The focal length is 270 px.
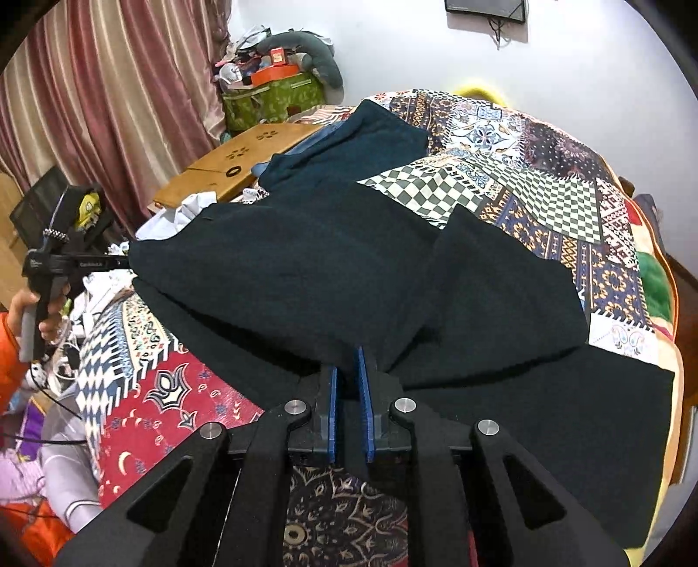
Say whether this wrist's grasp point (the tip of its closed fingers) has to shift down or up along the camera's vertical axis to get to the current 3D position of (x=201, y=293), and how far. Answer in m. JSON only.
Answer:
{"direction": "up", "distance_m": 0.034}

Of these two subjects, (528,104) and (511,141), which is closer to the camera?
(511,141)

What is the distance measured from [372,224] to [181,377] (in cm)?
19.5

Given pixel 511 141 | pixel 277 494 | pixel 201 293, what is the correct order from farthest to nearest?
pixel 511 141 → pixel 201 293 → pixel 277 494

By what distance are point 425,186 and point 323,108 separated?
95.2 cm

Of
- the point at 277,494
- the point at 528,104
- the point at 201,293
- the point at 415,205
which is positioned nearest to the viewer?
the point at 277,494

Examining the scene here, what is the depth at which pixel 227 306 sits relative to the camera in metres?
0.144

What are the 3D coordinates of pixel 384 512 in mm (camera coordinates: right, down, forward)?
(20, 104, 93)

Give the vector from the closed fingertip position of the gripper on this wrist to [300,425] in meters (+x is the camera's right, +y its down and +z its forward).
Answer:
(-0.013, 0.003, -0.058)

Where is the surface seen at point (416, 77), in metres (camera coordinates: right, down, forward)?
(0.418, -1.171, 1.113)

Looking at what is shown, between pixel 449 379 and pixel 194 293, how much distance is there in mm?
160

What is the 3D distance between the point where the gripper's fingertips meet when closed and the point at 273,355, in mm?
36

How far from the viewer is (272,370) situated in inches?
5.00

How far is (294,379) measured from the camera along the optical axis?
4.80 inches

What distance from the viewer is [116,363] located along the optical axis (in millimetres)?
139

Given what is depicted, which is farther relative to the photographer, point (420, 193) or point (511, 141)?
point (511, 141)

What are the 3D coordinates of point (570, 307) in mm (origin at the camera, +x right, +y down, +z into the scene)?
(187, 15, 161)

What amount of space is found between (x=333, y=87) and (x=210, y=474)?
1.898 metres

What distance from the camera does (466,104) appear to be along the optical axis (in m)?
0.560

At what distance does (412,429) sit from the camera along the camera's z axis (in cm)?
6.6

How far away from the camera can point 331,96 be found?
1481 mm

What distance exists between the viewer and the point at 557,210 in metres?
0.333

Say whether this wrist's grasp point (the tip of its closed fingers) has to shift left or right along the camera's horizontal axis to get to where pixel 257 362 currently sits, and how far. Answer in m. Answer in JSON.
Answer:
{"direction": "left", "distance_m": 0.044}

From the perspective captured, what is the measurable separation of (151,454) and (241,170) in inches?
26.64

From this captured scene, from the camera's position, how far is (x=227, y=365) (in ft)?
0.432

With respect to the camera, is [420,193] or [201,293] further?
[420,193]

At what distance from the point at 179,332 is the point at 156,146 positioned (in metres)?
1.652
